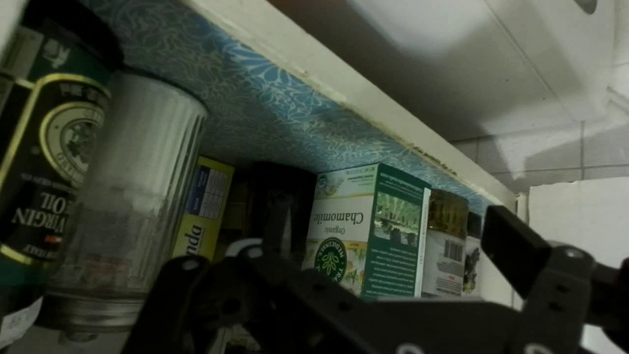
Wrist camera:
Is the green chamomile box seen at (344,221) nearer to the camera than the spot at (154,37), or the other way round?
The spot at (154,37), I think.
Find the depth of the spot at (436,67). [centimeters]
The spot at (436,67) sits about 32.0 centimeters away.
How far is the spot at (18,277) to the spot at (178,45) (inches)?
Around 4.5 inches, point to point.
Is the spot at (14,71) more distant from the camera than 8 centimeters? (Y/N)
Y
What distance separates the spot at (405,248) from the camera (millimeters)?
293 millimeters or so.
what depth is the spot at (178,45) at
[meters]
Roughly 0.170 meters from the viewpoint.
